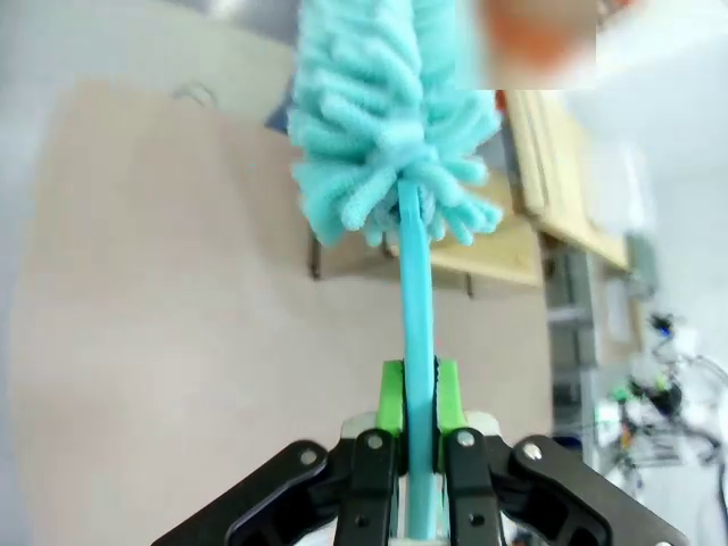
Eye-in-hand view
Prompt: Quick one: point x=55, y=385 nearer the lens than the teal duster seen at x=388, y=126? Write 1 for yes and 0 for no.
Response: 0

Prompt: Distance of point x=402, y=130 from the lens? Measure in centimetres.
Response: Maybe 12.5 cm.

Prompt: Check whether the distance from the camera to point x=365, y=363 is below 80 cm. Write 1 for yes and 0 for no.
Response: 1

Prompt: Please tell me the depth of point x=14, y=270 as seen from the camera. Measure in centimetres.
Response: 33.3 cm, roughly.

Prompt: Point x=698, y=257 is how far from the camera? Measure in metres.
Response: Its depth is about 2.473 m.

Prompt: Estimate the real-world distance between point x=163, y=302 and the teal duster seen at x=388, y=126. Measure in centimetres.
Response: Estimated: 41.7 cm.

